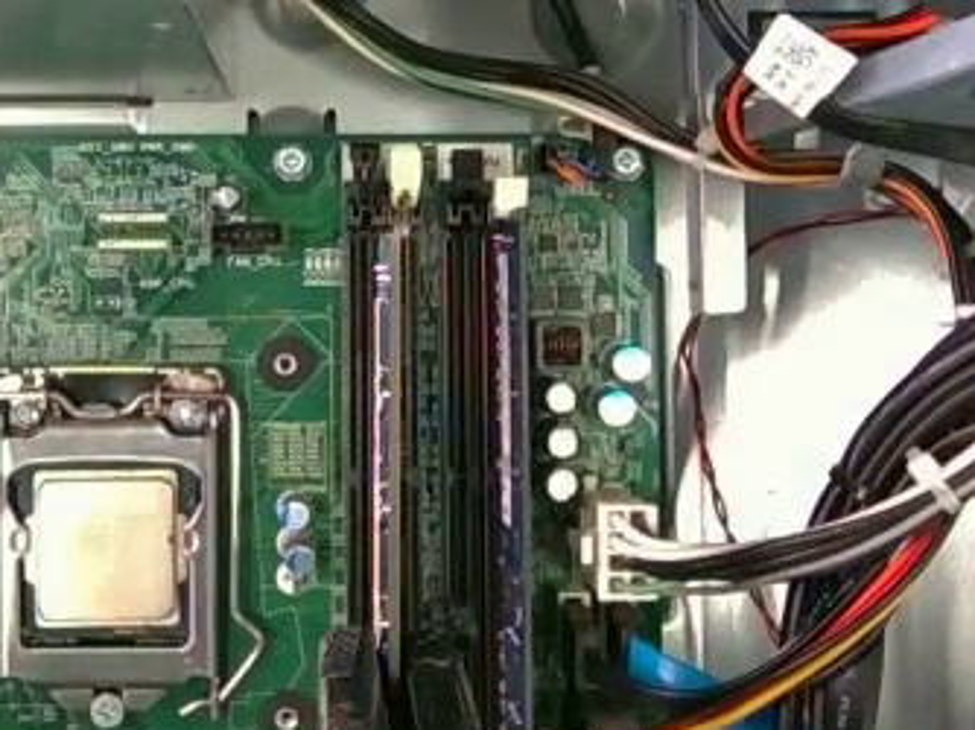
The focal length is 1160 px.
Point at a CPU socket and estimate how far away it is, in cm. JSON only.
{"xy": [112, 474], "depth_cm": 24.3}
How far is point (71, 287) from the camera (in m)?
0.25
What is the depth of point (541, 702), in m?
0.24
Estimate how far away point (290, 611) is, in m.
0.25
